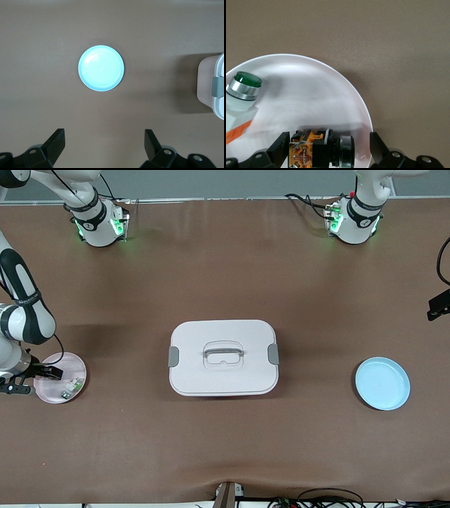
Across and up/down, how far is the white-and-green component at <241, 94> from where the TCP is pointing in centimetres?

8.0 cm to the left; 5.4 cm up

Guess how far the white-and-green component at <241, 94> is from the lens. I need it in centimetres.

Roughly 12.5 cm

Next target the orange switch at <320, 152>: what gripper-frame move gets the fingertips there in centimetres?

0.8 cm to the left; 0.3 cm down; 3.2 cm back

